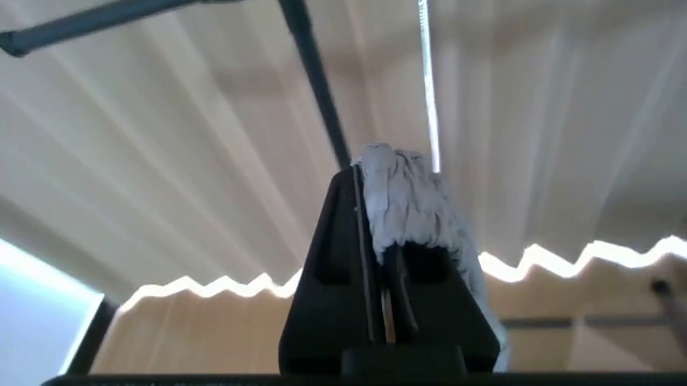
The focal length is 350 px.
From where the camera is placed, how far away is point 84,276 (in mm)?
1284

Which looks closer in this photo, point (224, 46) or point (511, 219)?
point (224, 46)

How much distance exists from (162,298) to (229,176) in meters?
0.821

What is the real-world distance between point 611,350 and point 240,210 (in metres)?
1.091

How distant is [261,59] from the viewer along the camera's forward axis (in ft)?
1.994

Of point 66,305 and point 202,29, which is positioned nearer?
point 202,29

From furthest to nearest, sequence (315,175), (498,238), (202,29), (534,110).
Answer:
(498,238), (315,175), (534,110), (202,29)

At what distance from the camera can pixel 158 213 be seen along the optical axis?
1003 mm

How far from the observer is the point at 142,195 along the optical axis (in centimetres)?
94.1

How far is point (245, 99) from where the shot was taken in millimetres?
678

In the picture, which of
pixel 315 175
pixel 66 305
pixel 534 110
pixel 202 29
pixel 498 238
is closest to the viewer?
pixel 202 29

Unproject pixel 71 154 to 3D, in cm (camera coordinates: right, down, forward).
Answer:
(-62.6, -9.3, 82.6)

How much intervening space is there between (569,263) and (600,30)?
2.590ft

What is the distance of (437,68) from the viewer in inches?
24.06

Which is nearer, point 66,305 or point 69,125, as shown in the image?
point 69,125

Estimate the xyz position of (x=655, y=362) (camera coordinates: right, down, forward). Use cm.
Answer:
(83.2, 44.0, 89.6)

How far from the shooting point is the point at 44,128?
0.760 metres

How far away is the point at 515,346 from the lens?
1003 mm

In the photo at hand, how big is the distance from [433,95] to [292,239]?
637mm

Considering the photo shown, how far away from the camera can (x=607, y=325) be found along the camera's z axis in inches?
38.32

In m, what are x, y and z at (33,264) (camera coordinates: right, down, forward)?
(-0.973, 0.227, 1.125)

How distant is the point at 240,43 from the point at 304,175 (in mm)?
351

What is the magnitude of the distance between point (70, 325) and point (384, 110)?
4.344 feet
